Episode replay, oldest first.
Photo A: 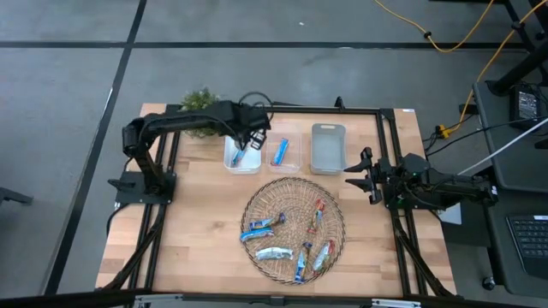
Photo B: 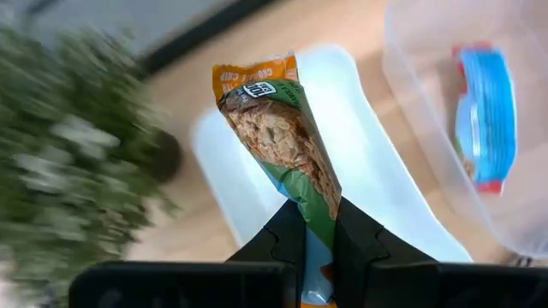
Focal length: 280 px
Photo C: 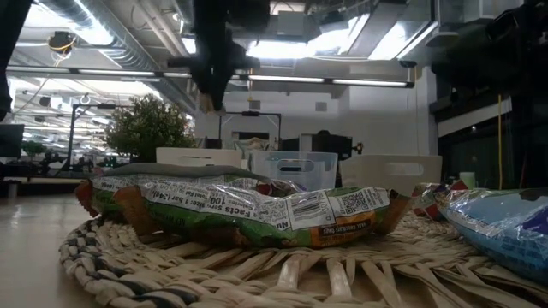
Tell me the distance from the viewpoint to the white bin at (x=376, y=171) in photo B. 253mm
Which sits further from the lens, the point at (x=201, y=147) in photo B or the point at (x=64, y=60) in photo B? the point at (x=201, y=147) in photo B
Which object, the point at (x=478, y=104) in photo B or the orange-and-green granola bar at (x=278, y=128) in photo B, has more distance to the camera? the point at (x=478, y=104) in photo B
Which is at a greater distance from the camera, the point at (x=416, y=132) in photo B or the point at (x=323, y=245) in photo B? the point at (x=416, y=132) in photo B
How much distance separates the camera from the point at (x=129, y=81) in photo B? 179mm
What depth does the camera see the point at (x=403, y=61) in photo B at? 264mm
